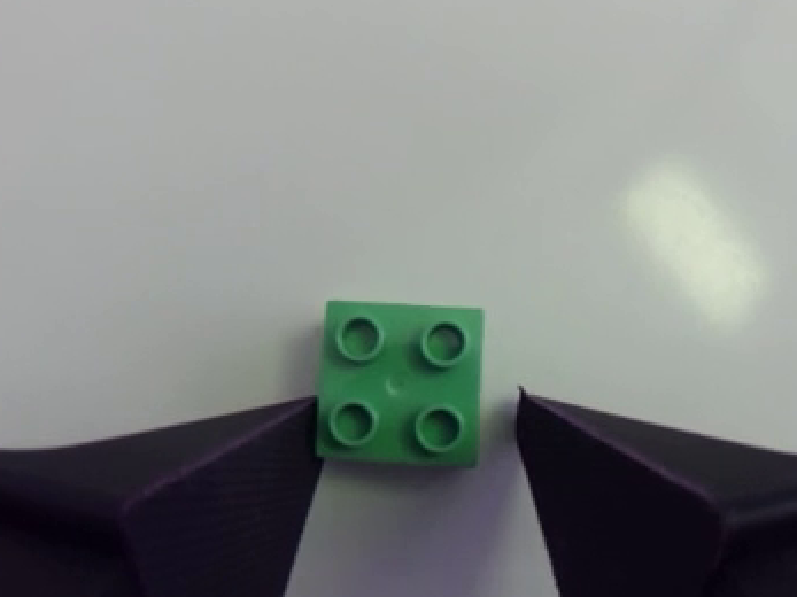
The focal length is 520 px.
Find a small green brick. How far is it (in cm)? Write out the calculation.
Location: (400, 347)
Opposite edges: (319, 379), (478, 388)
Span in pixels = √((478 − 319)² + (388 − 379)²) = 159 px
Real span ≈ 3.0 cm
Distance from the camera = focal length × real span / span in pixels = 520 × 3.0 / 159 = 9.8 cm
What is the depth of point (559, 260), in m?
0.12
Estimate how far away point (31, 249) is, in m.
0.12
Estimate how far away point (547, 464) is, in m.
0.10
